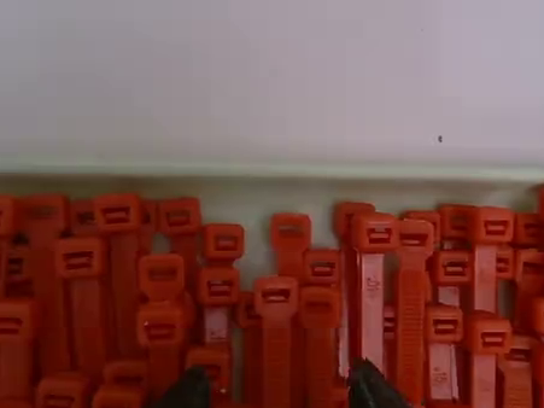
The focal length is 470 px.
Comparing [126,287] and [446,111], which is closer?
[126,287]

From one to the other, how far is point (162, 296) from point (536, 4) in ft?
0.427

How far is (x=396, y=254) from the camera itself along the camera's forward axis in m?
0.107

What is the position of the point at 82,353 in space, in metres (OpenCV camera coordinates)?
(-0.040, 0.031, 0.098)

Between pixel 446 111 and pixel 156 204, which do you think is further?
pixel 446 111

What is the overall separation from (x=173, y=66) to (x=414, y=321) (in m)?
0.085

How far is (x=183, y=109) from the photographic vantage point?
0.118m

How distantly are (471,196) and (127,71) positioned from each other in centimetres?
9.0

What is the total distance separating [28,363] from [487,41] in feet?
0.456

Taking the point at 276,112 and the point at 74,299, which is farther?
the point at 276,112

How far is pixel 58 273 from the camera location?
0.099 m

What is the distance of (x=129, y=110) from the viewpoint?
0.116m

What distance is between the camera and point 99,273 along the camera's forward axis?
3.88 inches

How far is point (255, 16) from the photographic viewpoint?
12.3 centimetres

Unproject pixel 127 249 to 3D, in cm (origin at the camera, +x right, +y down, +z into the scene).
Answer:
(-3.1, 1.0, 10.2)

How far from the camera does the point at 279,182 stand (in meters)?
0.111

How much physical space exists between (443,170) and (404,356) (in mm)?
44

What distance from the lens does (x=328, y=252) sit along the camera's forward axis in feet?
0.354

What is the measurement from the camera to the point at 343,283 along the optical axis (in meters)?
0.109

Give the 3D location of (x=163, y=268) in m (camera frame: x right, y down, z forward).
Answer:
(-0.023, 0.014, 0.102)
